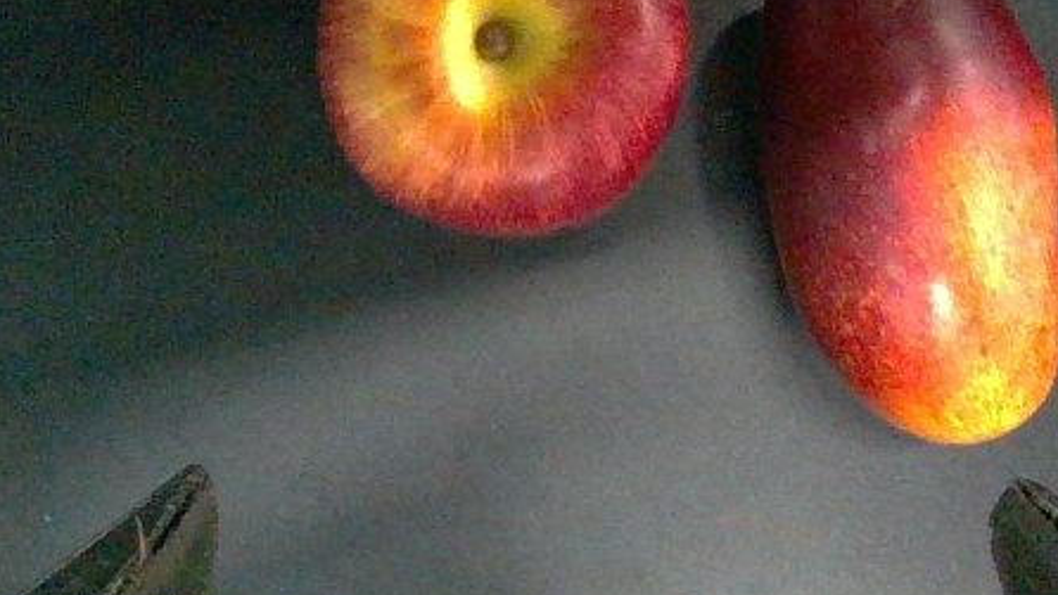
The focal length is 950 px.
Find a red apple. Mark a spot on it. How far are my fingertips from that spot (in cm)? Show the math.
Where the fingertips would meet: pixel (601, 508), depth ≈ 10.0 cm
Red apple: pixel (504, 5), depth ≈ 17.5 cm
Ahead = object depth − fingertip depth = 17.5 − 10.0 = 7.5 cm
Right of the fingertips ≈ -1.2 cm
Down from the fingertips ≈ -7.6 cm
Distance = √(ahead² + right² + down²) = √(7.5² + (-1.2)² + (-7.6)²) = 10.7 cm
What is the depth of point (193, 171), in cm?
23.6
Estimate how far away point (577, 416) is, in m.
0.242
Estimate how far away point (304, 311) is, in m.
0.239
